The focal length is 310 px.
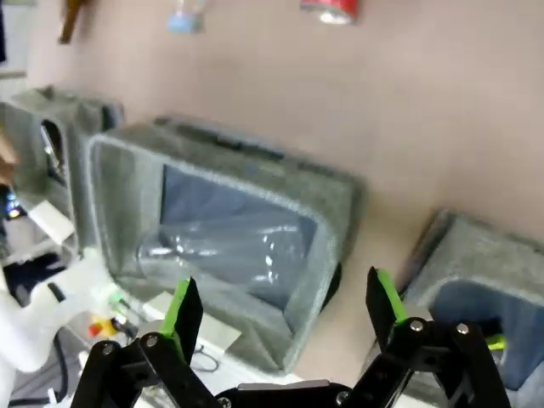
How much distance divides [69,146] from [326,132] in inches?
12.67

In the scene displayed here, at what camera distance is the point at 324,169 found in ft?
1.05

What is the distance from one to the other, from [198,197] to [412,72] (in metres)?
0.29

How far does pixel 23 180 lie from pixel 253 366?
1.889 feet

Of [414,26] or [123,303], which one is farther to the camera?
[123,303]

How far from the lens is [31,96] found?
16.25 inches

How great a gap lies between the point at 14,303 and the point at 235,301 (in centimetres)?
54.1

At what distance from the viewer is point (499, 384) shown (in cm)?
6.6

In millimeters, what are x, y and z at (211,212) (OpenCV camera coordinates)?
(-77, 4, 388)

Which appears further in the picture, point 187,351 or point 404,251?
point 404,251

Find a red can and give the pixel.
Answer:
[330, 7]

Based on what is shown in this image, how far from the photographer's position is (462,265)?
19.0cm

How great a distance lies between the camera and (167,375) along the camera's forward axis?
0.08 meters

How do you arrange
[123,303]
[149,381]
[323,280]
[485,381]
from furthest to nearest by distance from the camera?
[123,303] → [323,280] → [149,381] → [485,381]

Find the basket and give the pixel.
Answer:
[462, 246]

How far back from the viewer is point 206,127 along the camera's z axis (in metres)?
0.36

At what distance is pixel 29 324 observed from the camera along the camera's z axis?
49.6 centimetres

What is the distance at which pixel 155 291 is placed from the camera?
1.335 ft

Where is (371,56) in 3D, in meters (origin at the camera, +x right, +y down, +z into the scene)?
(0.097, -0.149, 0.266)
